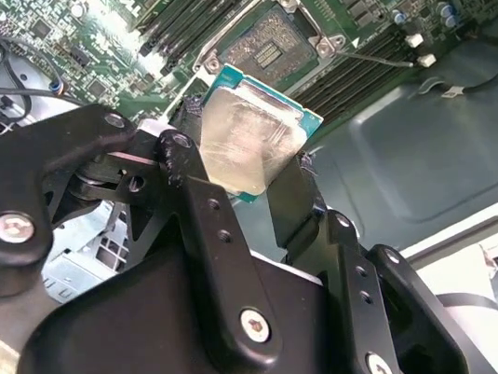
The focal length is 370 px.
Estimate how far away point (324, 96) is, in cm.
30.1
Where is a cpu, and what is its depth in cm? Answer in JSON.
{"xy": [248, 138], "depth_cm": 14.5}
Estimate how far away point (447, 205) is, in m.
0.205
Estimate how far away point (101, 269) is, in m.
0.315
